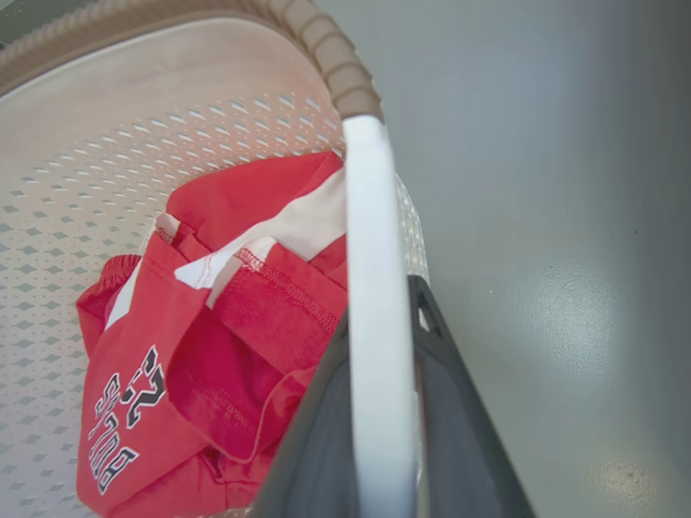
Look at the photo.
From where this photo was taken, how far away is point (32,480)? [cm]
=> The camera is 22.7 cm from point (32,480).
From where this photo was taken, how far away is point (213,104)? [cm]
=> The camera is 17.1 cm from point (213,104).
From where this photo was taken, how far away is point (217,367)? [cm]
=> The camera is 17.5 cm from point (217,367).
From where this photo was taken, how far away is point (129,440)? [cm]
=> The camera is 18.8 cm from point (129,440).
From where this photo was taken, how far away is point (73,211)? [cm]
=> The camera is 24.7 cm from point (73,211).
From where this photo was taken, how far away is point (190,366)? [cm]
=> The camera is 17.3 cm from point (190,366).
